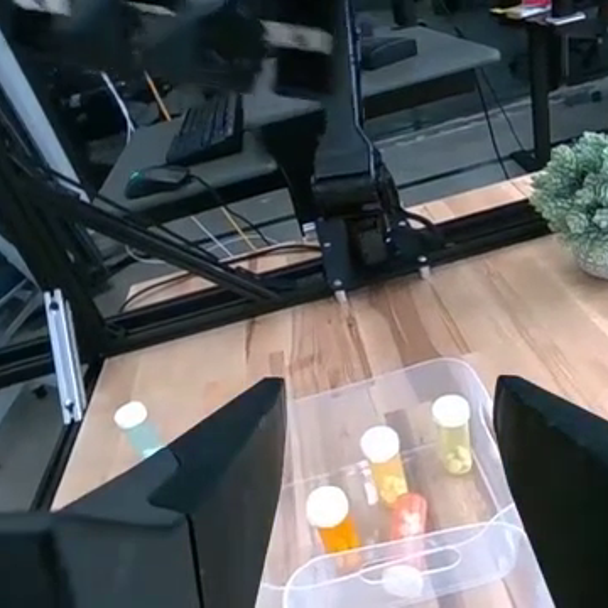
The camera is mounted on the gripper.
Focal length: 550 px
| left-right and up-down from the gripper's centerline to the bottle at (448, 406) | 0.063 m to the right, 0.152 m down |
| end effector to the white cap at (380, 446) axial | 0.223 m |
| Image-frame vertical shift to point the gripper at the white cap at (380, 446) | down |
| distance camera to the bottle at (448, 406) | 0.395 m |
